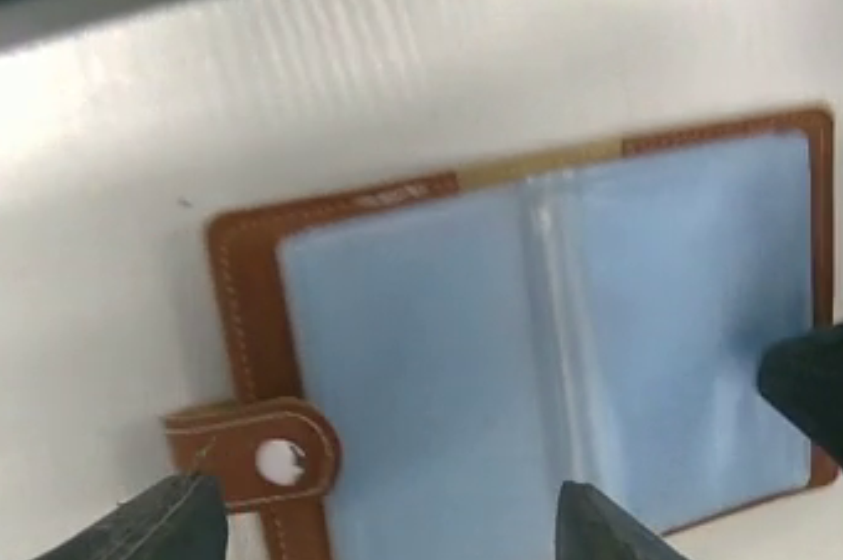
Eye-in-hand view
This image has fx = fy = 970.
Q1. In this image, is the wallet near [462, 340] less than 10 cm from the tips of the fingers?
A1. yes

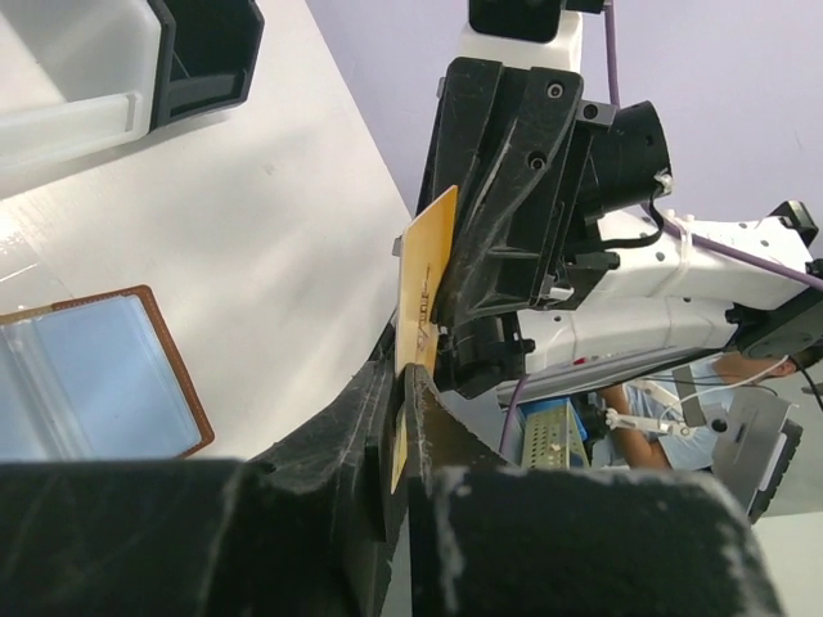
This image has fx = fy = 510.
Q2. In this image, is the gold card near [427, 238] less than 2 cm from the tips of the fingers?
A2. no

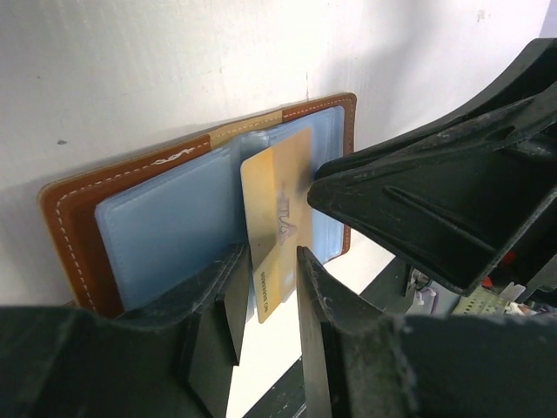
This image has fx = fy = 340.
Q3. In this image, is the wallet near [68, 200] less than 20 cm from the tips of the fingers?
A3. yes

